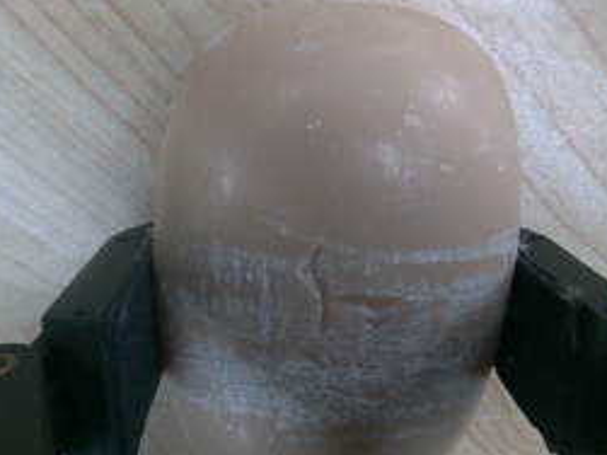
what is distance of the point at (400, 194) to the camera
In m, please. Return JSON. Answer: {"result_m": 0.068}
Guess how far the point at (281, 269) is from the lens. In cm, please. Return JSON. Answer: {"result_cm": 7.1}
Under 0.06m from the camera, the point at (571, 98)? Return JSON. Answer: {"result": false}
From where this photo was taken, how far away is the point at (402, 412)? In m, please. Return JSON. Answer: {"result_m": 0.079}
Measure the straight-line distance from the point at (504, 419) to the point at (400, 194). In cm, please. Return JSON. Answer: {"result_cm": 7.6}
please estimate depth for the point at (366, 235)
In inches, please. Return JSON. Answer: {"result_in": 2.7}
